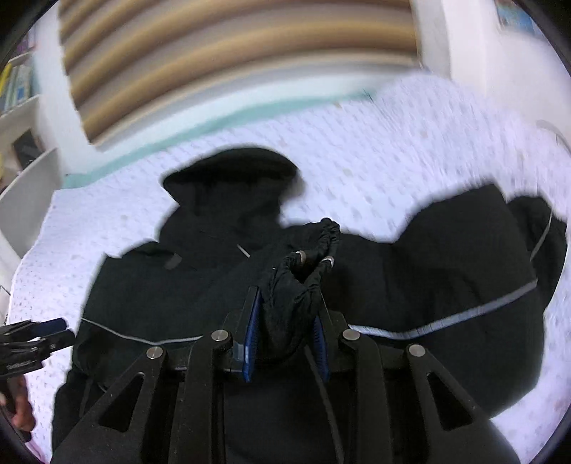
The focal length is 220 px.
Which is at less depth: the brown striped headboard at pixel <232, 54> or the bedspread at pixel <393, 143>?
The bedspread.
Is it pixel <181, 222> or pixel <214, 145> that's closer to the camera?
Pixel <181, 222>.
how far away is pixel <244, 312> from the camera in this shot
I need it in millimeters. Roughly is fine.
About 98 mm.
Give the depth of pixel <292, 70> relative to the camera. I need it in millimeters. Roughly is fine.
About 595 mm.
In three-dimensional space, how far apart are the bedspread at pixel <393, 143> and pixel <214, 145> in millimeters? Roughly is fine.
About 501 mm.
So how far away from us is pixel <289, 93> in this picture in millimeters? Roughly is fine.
About 662 mm.
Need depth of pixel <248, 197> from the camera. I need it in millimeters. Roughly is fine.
About 398 mm.
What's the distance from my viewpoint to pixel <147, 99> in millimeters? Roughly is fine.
About 588 mm.
